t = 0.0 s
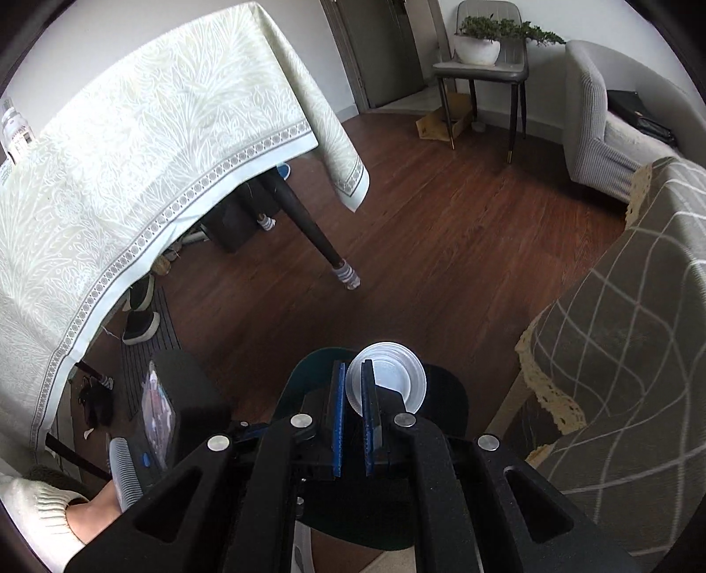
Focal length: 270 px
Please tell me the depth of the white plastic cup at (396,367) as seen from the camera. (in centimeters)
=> 13
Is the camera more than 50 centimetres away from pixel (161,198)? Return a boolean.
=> False
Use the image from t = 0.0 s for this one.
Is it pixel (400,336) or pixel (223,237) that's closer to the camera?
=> pixel (400,336)
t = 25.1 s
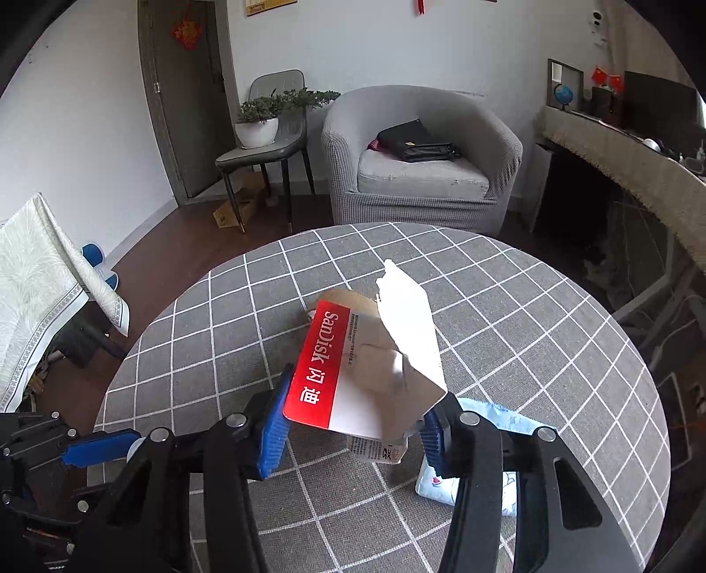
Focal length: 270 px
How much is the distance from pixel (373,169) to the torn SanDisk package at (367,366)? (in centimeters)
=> 90
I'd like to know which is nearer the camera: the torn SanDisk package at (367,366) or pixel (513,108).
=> torn SanDisk package at (367,366)
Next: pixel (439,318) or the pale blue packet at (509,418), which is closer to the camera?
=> pale blue packet at (509,418)
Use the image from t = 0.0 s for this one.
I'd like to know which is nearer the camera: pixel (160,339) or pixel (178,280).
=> pixel (160,339)
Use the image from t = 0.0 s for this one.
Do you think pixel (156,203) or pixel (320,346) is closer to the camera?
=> pixel (156,203)
